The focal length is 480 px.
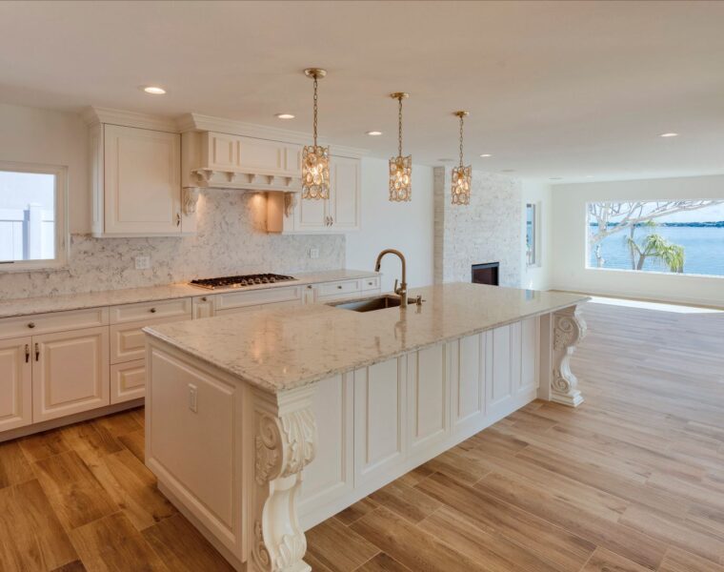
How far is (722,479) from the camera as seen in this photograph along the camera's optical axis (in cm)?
285

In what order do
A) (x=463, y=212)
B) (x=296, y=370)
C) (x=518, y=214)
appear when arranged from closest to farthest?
1. (x=296, y=370)
2. (x=463, y=212)
3. (x=518, y=214)

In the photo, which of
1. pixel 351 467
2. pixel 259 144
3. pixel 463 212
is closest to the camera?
pixel 351 467

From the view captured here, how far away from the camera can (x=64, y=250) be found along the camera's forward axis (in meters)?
3.97

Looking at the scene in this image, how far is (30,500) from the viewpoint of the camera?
8.52ft

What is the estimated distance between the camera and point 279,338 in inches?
93.4

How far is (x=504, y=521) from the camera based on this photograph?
242cm

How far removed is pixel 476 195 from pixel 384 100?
4735mm

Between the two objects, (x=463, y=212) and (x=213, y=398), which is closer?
(x=213, y=398)

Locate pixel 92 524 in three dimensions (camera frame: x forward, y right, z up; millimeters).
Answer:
(2383, -1334, -1183)

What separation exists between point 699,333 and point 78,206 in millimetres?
7603

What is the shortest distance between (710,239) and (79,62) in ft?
34.4

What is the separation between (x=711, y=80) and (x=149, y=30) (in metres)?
3.45

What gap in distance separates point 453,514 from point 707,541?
1181mm

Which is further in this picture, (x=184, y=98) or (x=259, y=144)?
(x=259, y=144)

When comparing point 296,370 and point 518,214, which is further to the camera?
point 518,214

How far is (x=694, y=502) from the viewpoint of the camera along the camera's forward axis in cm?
260

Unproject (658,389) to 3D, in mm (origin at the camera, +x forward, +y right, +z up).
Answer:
(4363, 2694, -938)

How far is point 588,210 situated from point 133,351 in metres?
9.76

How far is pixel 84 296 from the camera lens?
155 inches

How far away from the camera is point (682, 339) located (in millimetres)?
6230

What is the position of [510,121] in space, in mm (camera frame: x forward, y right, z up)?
(4355, 1342, 1489)

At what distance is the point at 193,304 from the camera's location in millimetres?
4094
